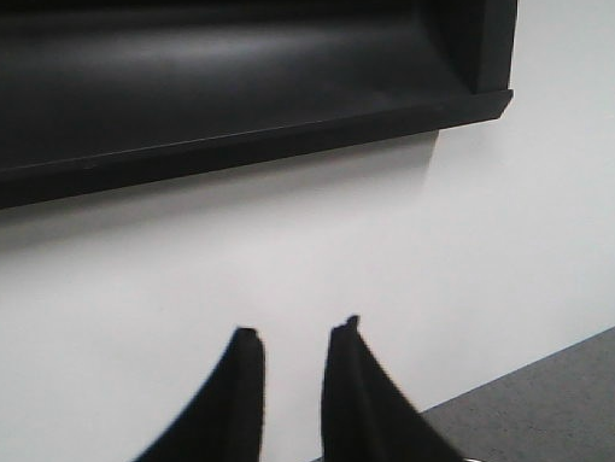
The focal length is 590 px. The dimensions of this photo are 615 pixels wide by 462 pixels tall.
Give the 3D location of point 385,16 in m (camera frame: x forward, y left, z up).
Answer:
(0.453, -0.060, 0.166)

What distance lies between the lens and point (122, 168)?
32.9 centimetres

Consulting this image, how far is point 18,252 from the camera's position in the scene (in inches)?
15.33

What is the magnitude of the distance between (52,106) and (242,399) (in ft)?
0.969

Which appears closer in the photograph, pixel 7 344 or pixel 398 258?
pixel 7 344

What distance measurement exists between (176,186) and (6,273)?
12.5 cm

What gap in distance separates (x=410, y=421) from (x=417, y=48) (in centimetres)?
42.5

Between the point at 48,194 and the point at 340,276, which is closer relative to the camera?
the point at 48,194

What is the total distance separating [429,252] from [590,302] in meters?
0.266

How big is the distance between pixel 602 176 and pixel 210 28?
1.590 ft

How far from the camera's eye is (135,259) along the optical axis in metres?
0.431

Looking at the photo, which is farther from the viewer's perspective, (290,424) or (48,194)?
(290,424)

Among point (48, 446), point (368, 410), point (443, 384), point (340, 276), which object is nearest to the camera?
point (368, 410)

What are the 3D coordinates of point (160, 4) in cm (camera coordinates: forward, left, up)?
(36.4, 9.2, 14.2)

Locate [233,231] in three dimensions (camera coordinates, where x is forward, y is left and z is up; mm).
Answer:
(465, 58, 0)

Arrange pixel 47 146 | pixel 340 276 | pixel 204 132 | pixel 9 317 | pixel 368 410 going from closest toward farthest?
1. pixel 368 410
2. pixel 47 146
3. pixel 204 132
4. pixel 9 317
5. pixel 340 276

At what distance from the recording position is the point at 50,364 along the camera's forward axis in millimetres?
421

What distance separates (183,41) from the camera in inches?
14.60

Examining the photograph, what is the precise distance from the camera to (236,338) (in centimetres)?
10.3

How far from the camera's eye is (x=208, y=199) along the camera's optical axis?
447mm

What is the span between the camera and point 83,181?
32.3 centimetres

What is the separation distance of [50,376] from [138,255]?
0.339ft

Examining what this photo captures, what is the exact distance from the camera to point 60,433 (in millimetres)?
439
